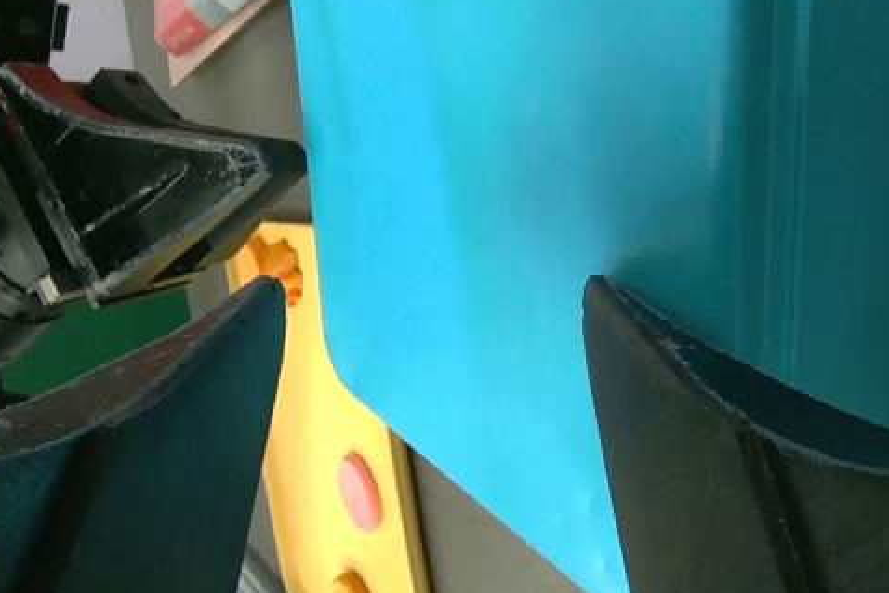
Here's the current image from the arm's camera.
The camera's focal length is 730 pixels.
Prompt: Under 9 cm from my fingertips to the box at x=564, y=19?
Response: Yes

